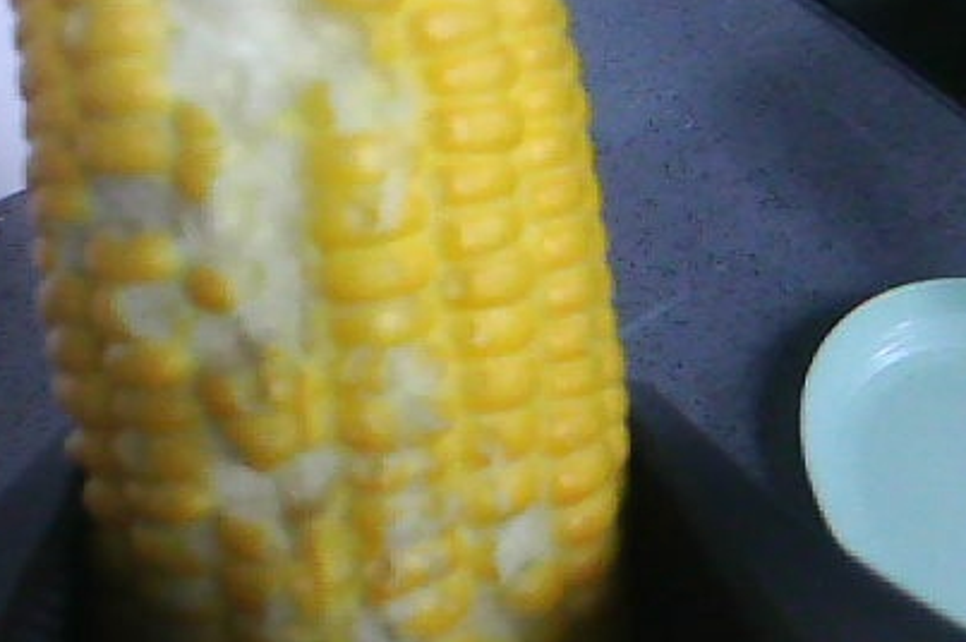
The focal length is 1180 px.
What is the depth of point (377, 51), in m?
0.086
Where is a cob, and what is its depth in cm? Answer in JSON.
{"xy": [312, 188], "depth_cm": 8.5}
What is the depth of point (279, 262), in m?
0.085
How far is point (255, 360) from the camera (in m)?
0.086
